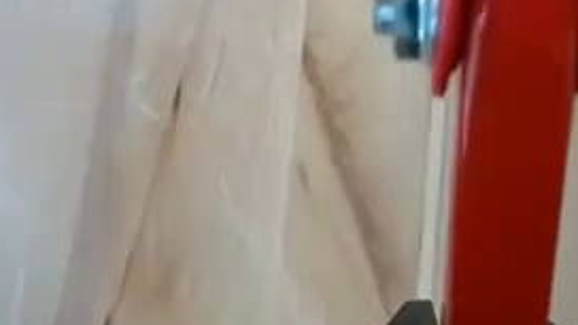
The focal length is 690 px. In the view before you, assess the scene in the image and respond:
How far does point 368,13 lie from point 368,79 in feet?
0.07

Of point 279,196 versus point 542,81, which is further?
point 279,196

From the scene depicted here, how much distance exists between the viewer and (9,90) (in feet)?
0.57

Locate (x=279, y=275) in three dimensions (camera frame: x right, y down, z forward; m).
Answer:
(-0.002, 0.031, 0.193)

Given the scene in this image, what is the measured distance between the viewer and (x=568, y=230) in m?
0.24

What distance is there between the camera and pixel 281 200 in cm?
19.6

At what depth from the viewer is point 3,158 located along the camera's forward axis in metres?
0.17

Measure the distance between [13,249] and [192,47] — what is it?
2.66 inches

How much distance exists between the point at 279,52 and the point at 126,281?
0.08 m

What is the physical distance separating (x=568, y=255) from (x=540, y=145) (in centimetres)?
19.5

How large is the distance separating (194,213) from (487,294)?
130mm

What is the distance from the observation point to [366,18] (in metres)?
0.22

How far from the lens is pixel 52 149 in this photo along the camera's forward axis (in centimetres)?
17.6

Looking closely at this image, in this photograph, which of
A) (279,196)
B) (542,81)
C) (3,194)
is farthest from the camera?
(279,196)

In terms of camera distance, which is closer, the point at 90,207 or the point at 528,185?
the point at 528,185

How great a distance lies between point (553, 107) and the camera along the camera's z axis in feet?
0.20

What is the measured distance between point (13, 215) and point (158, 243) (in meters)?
0.03

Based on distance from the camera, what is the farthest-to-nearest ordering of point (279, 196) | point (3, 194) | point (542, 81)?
point (279, 196) > point (3, 194) > point (542, 81)

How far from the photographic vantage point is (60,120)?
17.7 centimetres

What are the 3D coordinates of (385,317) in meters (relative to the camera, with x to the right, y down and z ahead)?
(0.030, 0.047, 0.204)

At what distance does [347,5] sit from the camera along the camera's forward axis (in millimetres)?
214

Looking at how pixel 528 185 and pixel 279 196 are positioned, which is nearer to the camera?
pixel 528 185

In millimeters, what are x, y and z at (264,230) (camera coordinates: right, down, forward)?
(-6, 19, 194)
